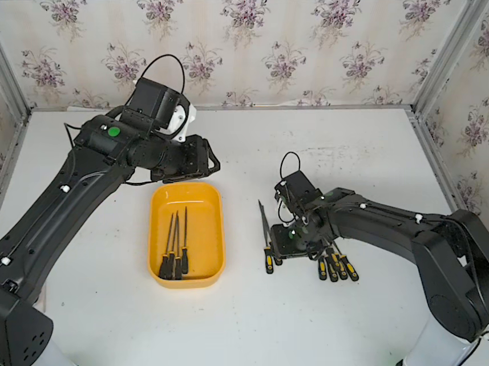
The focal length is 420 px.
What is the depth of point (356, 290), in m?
0.90
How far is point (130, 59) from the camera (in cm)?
114.3
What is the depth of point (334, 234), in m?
0.68
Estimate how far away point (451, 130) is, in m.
1.15
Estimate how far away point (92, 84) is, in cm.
120.0
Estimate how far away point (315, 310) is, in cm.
86.3
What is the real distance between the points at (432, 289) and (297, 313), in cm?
40.5
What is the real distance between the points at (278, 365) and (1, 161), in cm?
88.1
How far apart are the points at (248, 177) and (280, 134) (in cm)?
17.3
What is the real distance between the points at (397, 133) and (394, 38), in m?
0.27
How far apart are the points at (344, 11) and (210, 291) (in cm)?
75.2
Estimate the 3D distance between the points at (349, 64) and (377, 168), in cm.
30.3
